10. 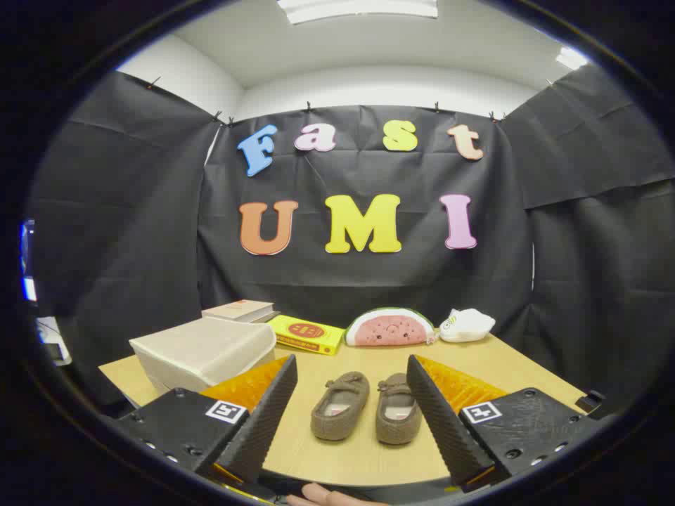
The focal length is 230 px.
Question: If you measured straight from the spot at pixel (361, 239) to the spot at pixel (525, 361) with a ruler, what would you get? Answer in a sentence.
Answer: distance from the spot at pixel (361, 239) to the spot at pixel (525, 361) is roughly 888 millimetres

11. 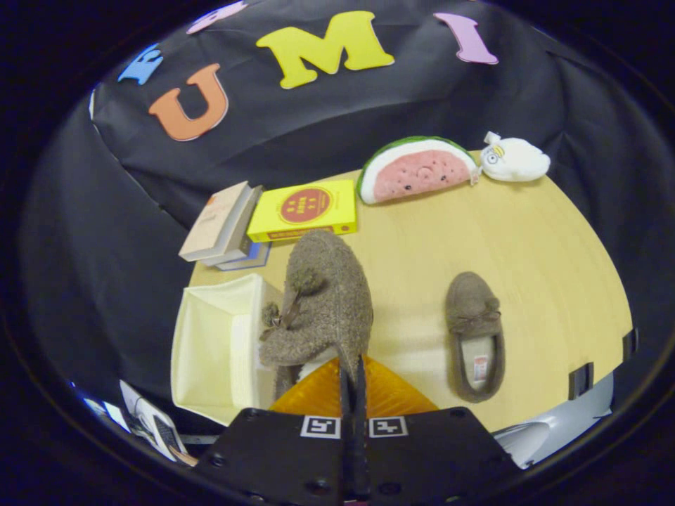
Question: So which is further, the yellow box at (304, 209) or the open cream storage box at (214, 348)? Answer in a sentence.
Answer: Between the yellow box at (304, 209) and the open cream storage box at (214, 348), the greater distance from the camera belongs to the yellow box.

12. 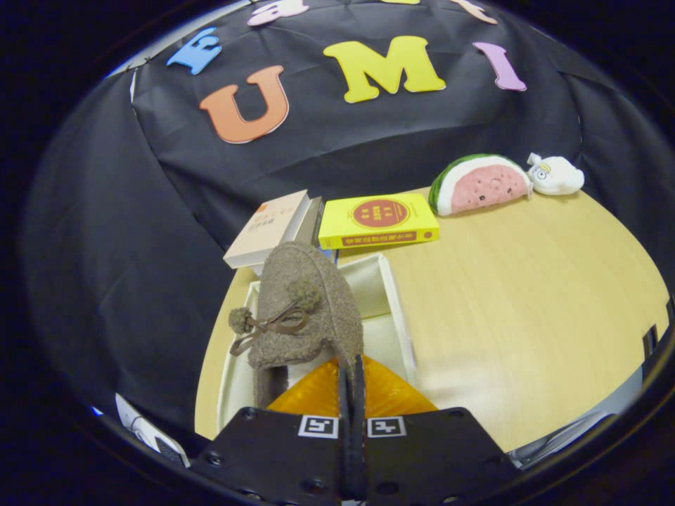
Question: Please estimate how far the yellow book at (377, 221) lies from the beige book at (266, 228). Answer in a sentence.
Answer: A string stretched from the yellow book at (377, 221) to the beige book at (266, 228) would measure 258 millimetres.

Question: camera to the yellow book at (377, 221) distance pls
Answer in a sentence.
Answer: In this image, the depth of the yellow book at (377, 221) is roughly 499 millimetres.

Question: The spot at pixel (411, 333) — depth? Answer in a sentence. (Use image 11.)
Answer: Looking through the camera, the spot at pixel (411, 333) is about 330 millimetres away.

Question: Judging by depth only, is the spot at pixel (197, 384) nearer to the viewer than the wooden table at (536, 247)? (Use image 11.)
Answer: Yes.

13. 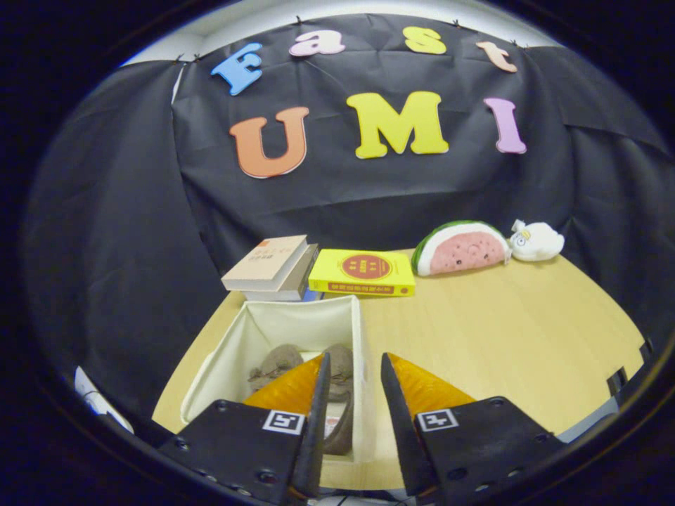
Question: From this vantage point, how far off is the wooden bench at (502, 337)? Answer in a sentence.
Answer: As far as I can tell, the wooden bench at (502, 337) is 330 millimetres from the camera.

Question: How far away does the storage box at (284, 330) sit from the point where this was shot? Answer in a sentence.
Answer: The range from the camera to the storage box at (284, 330) is 346 millimetres.

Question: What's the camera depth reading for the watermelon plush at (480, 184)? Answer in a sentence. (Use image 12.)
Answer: The watermelon plush at (480, 184) is at a depth of 447 millimetres.

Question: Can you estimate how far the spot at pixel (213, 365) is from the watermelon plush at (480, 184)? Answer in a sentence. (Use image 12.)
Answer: Measured point to point, the watermelon plush at (480, 184) and the spot at pixel (213, 365) are 766 millimetres apart.

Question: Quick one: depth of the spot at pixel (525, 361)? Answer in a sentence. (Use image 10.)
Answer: The estimated depth of the spot at pixel (525, 361) from the camera is 392 millimetres.

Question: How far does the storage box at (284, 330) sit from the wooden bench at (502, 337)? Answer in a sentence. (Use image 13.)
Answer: The direct distance between the wooden bench at (502, 337) and the storage box at (284, 330) works out to 415 millimetres.

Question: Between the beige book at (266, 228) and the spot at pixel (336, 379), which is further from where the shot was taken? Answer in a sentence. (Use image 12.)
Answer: From the camera's viewpoint, the farther of the spot at pixel (336, 379) and the beige book at (266, 228) is the beige book at (266, 228).

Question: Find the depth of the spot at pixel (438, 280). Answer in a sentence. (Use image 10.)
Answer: Relative to the camera, the spot at pixel (438, 280) sits at a depth of 983 millimetres.

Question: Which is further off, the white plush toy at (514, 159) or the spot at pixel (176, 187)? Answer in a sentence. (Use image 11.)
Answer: Between the white plush toy at (514, 159) and the spot at pixel (176, 187), the more distant from the lens is the spot at pixel (176, 187).

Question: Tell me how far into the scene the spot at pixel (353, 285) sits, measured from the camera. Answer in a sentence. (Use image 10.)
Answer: The range from the camera to the spot at pixel (353, 285) is 1037 millimetres.

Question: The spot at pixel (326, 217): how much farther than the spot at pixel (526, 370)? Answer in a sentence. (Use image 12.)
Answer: The extra depth of the spot at pixel (326, 217) over the spot at pixel (526, 370) is 361 millimetres.

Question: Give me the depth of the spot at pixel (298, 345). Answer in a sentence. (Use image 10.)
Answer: Seen from the camera, the spot at pixel (298, 345) lies at a depth of 652 millimetres.

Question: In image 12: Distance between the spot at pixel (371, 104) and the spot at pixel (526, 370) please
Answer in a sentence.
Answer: Taking depth into account, the spot at pixel (371, 104) and the spot at pixel (526, 370) are 865 millimetres apart.

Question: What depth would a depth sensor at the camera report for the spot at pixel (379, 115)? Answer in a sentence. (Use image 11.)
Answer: Measured from the camera, the spot at pixel (379, 115) is 602 millimetres away.

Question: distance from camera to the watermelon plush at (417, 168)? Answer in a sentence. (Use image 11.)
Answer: The range from the camera to the watermelon plush at (417, 168) is 460 millimetres.

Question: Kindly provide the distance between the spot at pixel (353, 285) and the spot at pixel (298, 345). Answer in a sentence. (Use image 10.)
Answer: The distance of the spot at pixel (353, 285) from the spot at pixel (298, 345) is about 462 millimetres.

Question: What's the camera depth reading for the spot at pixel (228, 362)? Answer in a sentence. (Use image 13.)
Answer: The camera's distance to the spot at pixel (228, 362) comes out to 249 millimetres.

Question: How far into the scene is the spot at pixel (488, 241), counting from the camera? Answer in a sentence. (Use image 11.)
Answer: The camera sees the spot at pixel (488, 241) at a depth of 394 millimetres.

